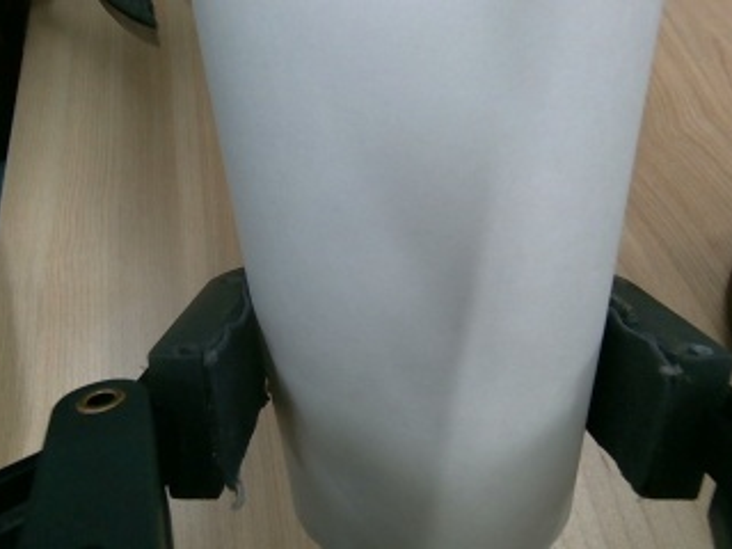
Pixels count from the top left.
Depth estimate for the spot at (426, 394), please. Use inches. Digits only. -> 2.6
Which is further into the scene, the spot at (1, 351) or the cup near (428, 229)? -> spot at (1, 351)
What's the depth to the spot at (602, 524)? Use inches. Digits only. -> 5.8
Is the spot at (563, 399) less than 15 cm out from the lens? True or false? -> true
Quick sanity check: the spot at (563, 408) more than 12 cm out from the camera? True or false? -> false
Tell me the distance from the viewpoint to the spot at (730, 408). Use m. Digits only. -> 0.066
